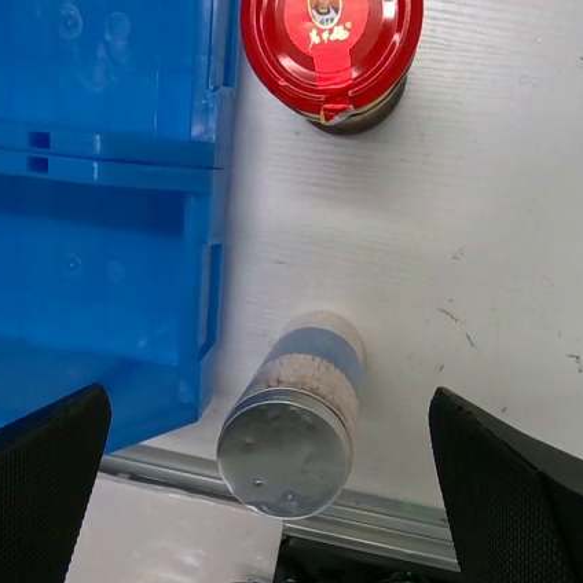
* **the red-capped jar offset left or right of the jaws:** 2.1 centimetres right.
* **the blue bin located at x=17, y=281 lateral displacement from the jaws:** 19.2 centimetres left.
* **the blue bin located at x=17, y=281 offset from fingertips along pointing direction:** 19.2 centimetres.
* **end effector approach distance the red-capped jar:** 11.8 centimetres.
